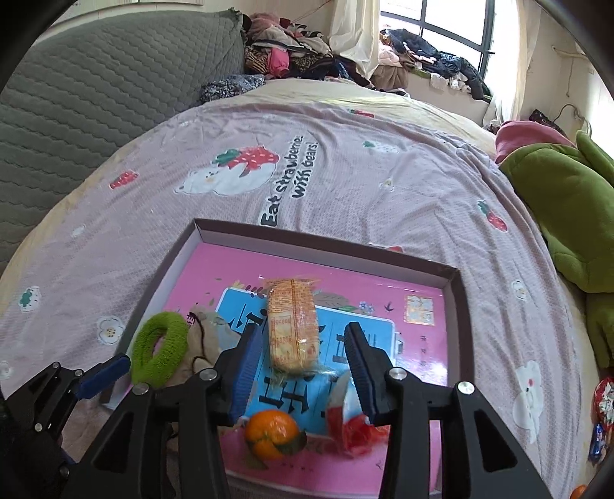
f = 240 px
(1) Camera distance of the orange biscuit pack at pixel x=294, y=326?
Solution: 17.4 centimeters
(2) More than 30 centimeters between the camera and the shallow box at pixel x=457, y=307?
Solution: No
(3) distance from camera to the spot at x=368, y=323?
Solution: 20.6 centimeters
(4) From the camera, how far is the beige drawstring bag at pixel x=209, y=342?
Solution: 14.1 centimeters
